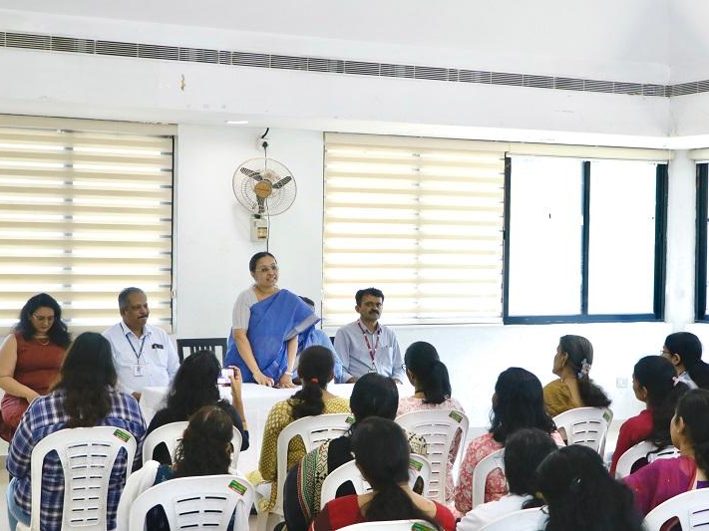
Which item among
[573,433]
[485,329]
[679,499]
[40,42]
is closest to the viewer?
[679,499]

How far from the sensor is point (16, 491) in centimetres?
374

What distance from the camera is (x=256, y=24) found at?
6.29m

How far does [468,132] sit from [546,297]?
188 cm

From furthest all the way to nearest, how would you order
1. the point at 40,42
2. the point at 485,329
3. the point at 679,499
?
the point at 485,329
the point at 40,42
the point at 679,499

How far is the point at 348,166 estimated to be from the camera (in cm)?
745

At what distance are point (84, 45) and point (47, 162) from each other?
3.41ft

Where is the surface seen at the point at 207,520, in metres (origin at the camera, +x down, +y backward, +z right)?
(0.81, -2.98, -0.47)

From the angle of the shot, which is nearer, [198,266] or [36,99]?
[36,99]

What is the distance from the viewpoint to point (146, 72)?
19.9ft

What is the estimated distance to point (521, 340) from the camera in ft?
26.7

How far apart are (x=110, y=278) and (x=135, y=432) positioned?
3.17m

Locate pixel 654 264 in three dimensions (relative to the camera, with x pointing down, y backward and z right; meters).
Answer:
(-0.01, -8.79, 2.80)

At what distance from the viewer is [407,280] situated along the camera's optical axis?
766cm

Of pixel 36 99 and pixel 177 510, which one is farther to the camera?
pixel 36 99

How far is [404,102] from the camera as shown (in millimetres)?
6782

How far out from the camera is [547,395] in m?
4.72

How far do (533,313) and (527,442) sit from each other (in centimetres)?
567

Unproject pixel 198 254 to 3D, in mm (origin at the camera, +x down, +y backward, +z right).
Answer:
(-81, -6937, -1150)

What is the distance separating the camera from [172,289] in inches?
273

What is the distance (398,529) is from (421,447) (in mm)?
1139

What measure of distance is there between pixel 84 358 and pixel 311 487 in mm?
1062

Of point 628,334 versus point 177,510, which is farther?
point 628,334
